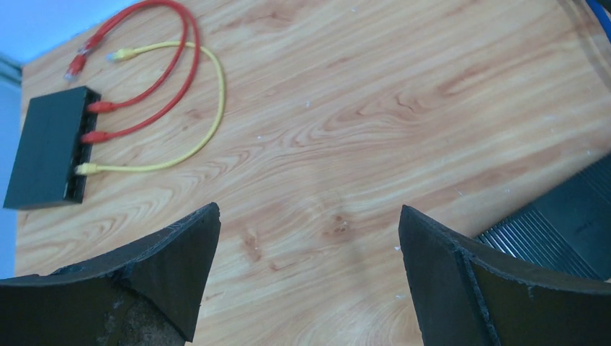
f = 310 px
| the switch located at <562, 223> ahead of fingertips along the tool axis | 3.2 cm. |
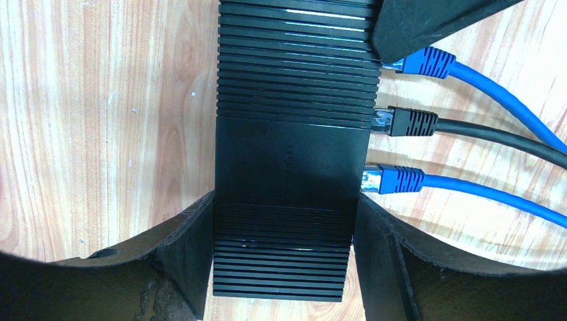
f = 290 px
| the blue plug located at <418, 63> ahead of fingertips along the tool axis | 3.0 cm. |
